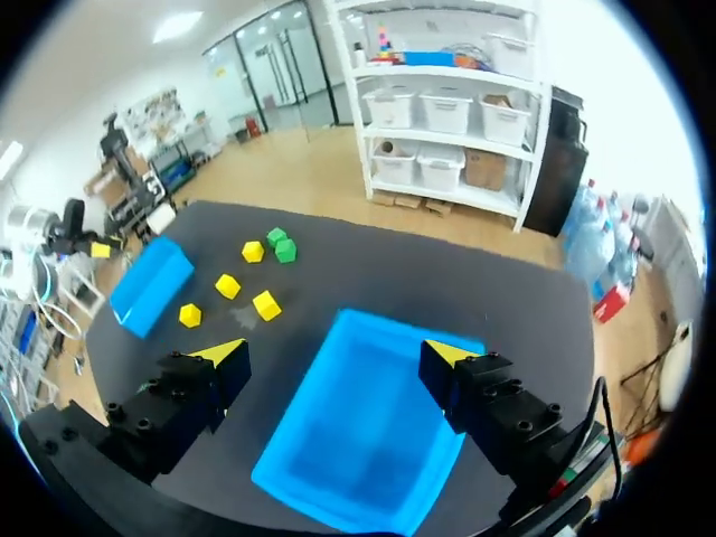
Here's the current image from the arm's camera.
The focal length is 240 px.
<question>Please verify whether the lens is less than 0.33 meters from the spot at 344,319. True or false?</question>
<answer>true</answer>
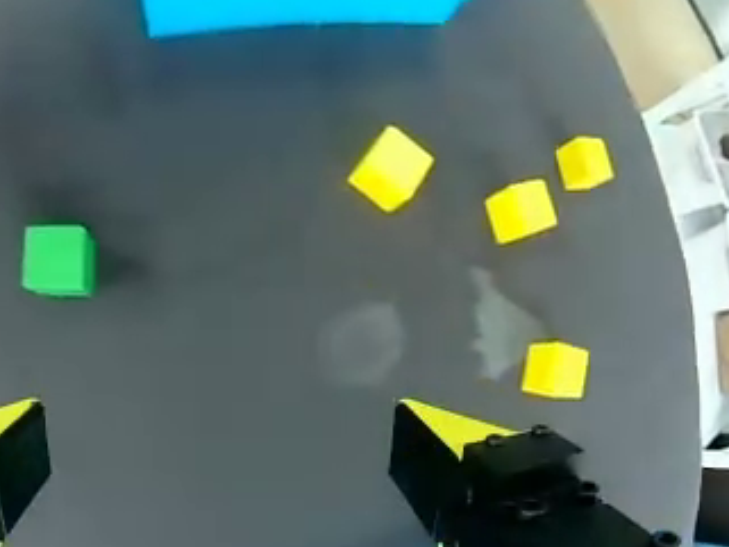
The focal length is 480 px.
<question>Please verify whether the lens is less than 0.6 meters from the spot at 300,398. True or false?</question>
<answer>true</answer>
